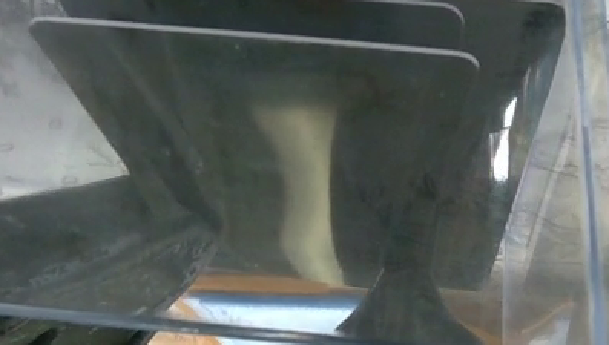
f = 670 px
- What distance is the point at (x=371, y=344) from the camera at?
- 0.096 m from the camera.
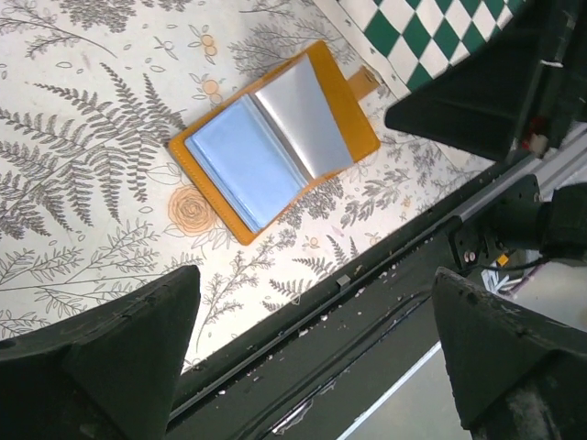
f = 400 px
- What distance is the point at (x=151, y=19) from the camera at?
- 0.299 m from the camera.
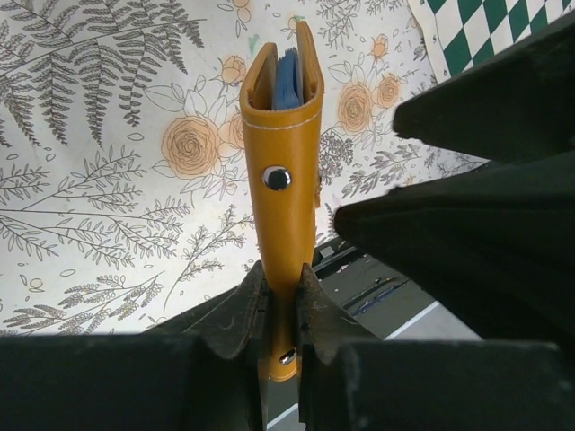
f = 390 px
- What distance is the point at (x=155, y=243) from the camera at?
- 0.254 m from the camera.
